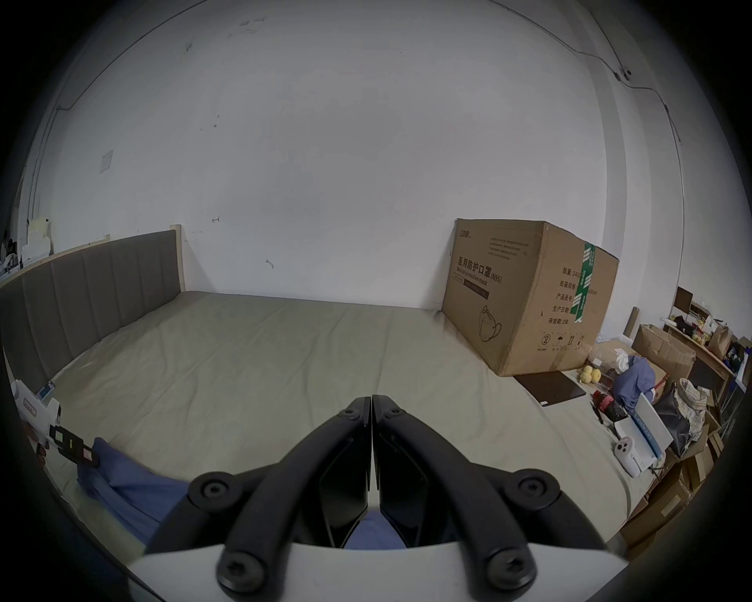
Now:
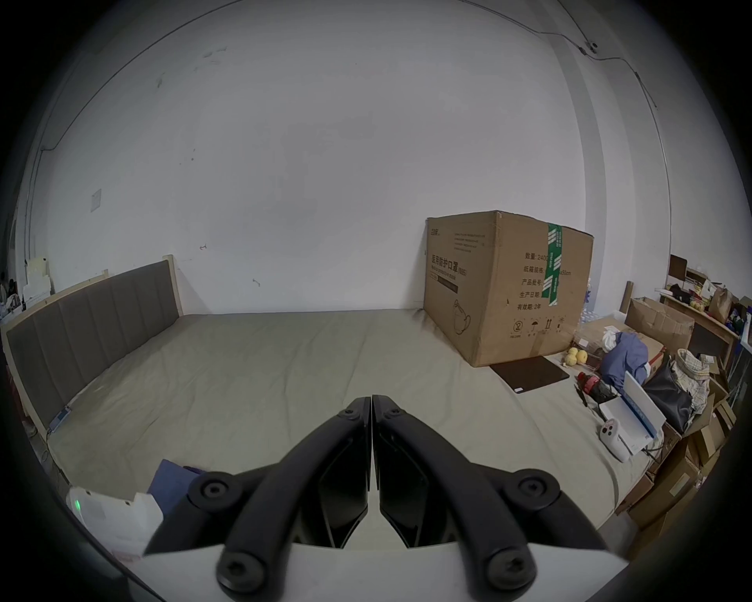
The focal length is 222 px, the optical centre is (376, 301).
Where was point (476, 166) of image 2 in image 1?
[509, 174]
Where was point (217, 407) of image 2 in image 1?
[225, 403]
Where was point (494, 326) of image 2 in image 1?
[525, 336]
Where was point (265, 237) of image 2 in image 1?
[285, 217]
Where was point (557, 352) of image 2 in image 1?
[573, 369]
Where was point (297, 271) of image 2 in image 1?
[315, 257]
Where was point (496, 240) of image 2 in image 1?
[541, 251]
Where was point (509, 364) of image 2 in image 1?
[531, 376]
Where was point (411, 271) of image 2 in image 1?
[434, 271]
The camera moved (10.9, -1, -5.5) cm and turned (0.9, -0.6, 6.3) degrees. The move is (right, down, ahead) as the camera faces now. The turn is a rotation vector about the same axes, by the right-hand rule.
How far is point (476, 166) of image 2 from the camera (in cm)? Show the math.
In image 1: (509, 174)
Lens distortion: too large to triangulate
Depth by eye ~ 103.1 cm
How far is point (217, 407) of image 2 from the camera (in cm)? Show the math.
In image 1: (225, 403)
Lens distortion: too large to triangulate
Depth by eye ~ 44.4 cm
